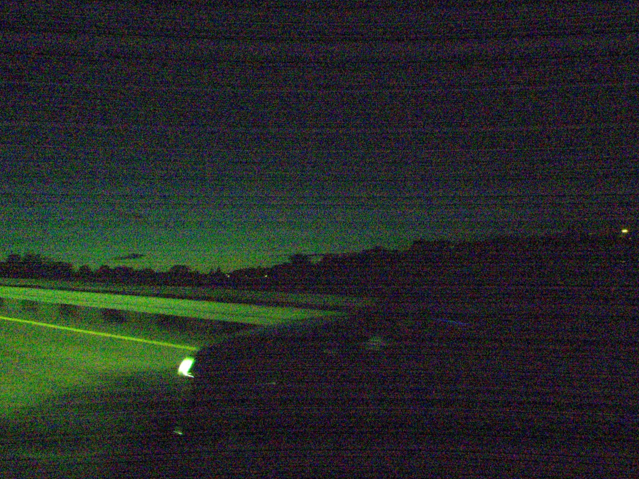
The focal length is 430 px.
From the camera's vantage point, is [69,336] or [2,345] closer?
[2,345]

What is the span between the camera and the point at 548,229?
5067 mm

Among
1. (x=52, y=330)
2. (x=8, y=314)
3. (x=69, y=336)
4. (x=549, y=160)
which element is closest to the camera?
(x=549, y=160)

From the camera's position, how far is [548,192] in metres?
5.15

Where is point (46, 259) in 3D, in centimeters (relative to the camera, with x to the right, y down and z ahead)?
(-4388, 318, 7134)

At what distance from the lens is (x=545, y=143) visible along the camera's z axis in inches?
198

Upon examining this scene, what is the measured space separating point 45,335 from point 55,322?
177 cm

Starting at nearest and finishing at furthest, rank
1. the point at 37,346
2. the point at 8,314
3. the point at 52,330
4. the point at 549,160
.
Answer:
1. the point at 549,160
2. the point at 37,346
3. the point at 52,330
4. the point at 8,314

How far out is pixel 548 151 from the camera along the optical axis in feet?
16.9

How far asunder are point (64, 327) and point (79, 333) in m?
1.04

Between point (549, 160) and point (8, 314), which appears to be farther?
point (8, 314)

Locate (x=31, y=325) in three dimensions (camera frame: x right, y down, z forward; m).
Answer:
(-6.18, 1.80, 9.49)

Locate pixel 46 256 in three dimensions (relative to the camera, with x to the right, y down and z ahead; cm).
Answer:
(-4399, 267, 7154)

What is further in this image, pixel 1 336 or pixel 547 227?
pixel 1 336

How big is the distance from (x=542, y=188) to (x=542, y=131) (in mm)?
682

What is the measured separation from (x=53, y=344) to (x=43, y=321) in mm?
3045

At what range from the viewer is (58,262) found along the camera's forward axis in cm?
7280

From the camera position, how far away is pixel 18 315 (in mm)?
10925

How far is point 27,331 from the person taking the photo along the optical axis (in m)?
8.77

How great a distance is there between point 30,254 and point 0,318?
7035 cm

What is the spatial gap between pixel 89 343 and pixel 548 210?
740 centimetres

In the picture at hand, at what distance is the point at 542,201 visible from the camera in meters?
5.10

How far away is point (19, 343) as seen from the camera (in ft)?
24.8
